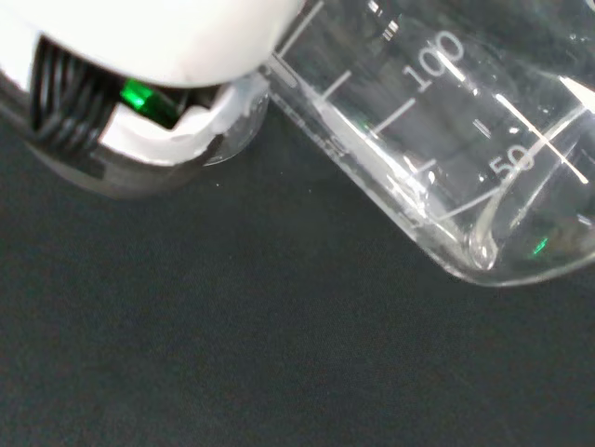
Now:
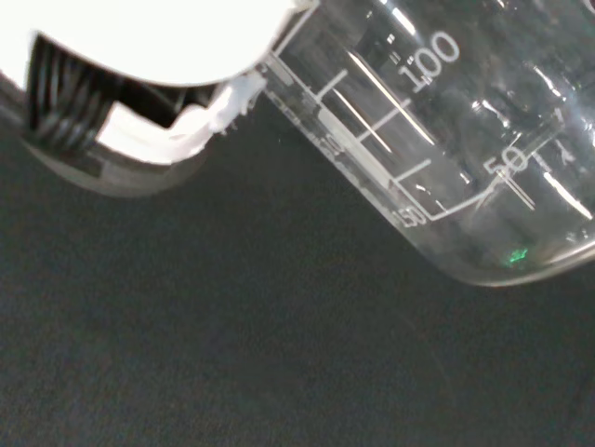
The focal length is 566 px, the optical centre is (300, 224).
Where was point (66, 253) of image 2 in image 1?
[97, 309]
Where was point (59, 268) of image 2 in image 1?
[90, 324]
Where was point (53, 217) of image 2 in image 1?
[86, 273]
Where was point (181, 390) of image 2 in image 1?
out of view
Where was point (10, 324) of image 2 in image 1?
[38, 382]
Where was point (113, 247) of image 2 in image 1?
[144, 302]
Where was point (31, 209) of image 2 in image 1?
[65, 266]
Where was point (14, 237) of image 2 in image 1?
[48, 292]
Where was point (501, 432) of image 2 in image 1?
out of view
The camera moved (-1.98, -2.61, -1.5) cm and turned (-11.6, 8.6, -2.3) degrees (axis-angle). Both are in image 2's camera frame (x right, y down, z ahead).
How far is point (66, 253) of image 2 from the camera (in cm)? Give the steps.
Same point in image 1: (97, 309)
Lens distortion: small
Without the rotation = (97, 309) rotated by (11.6, -8.6, 2.3) degrees = (-4, 185)
Shift in x = -4 - 66 = -70 px
Pixels from centre = -4 - 300 = -304 px
Depth = (focal length * move right - pixels from centre * move ahead) / shift = (566 * (-1.98) - (-304) * (-1.5)) / (-70) = (-1120.68 - 456) / (-70) = -1576.68 / (-70) = 22.5 cm
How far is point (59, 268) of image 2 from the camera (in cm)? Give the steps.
Same point in image 1: (90, 324)
Lens distortion: small
Without the rotation = (90, 324) rotated by (11.6, -8.6, 2.3) degrees = (-11, 200)
Shift in x = -11 - 59 = -70 px
Pixels from centre = -11 - 300 = -311 px
Depth = (focal length * move right - pixels from centre * move ahead) / shift = (566 * (-1.98) - (-311) * (-1.5)) / (-70) = (-1120.68 - 466.5) / (-70) = -1587.18 / (-70) = 22.7 cm
